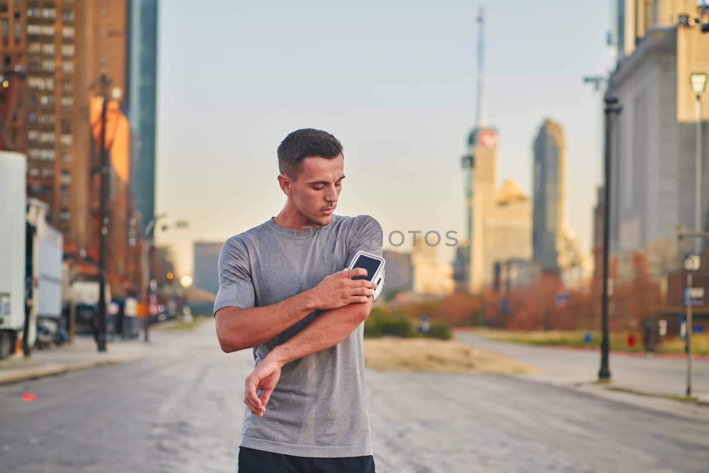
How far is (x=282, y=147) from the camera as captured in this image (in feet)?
11.8

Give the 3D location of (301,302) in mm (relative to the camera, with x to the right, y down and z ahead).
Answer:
(-181, 226, 3406)

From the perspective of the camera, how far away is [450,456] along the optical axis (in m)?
11.5

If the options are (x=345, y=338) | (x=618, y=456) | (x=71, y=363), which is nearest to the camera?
(x=345, y=338)

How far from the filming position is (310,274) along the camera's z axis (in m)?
3.59

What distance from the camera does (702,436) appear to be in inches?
564

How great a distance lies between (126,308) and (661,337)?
35104 millimetres

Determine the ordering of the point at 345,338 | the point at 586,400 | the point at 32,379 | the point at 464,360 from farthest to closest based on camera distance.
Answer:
1. the point at 464,360
2. the point at 32,379
3. the point at 586,400
4. the point at 345,338

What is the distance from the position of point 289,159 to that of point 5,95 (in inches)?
1629

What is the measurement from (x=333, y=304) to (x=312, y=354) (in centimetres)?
27

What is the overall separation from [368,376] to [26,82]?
95.9ft

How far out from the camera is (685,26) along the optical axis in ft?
72.9

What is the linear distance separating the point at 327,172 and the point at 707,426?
14136 millimetres

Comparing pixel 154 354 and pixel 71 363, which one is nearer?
pixel 71 363

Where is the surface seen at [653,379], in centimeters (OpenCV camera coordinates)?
(883, 421, 2920)

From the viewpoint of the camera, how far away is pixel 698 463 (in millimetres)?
11445

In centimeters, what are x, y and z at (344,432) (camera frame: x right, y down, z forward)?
(-4, 71, 357)

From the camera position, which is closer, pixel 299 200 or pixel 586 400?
pixel 299 200

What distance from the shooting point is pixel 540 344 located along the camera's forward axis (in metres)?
72.5

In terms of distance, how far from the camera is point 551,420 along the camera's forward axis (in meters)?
16.3

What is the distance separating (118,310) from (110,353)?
34.9 m

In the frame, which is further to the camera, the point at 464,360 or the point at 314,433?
the point at 464,360

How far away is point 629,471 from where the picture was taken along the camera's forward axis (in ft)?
34.9
